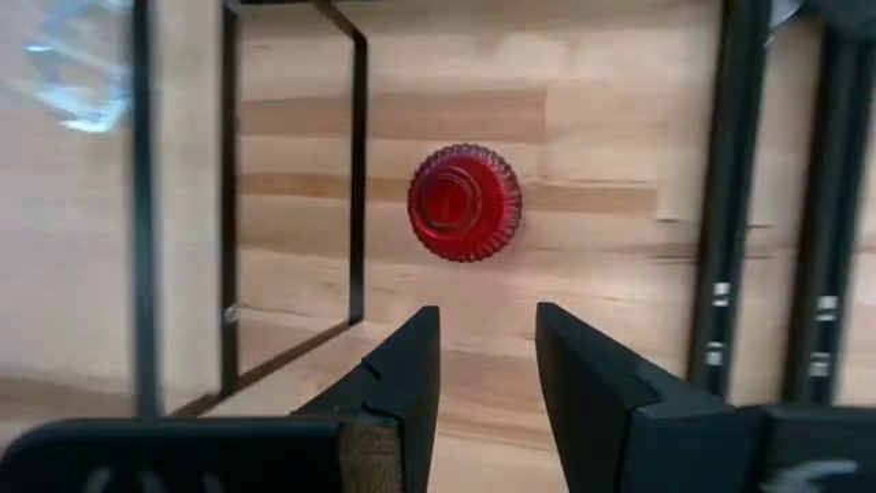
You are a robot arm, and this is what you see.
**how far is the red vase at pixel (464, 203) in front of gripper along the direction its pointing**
approximately 9.7 centimetres

